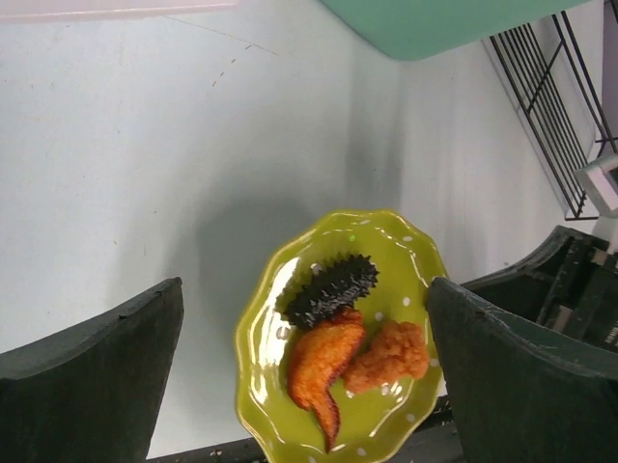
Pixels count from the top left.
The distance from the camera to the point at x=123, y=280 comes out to 267 millimetres.
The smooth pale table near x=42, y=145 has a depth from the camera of 241 millimetres.
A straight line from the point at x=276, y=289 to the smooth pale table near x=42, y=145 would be 165 millimetres long.
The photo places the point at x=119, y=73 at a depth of 267 millimetres.
